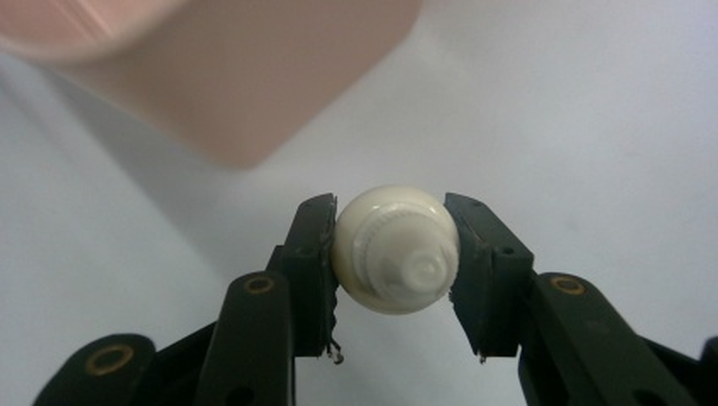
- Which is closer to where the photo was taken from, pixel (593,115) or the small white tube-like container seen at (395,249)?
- The small white tube-like container seen at (395,249) is in front.
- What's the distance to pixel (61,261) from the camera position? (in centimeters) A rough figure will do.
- Close to 19 centimeters.
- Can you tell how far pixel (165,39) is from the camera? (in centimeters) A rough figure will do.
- Looks like 9 centimeters.
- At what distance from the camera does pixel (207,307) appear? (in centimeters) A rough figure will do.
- Around 19 centimeters.
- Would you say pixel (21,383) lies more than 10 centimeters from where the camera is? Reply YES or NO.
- YES
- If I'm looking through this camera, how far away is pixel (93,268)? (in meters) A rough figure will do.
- Maybe 0.19 meters.
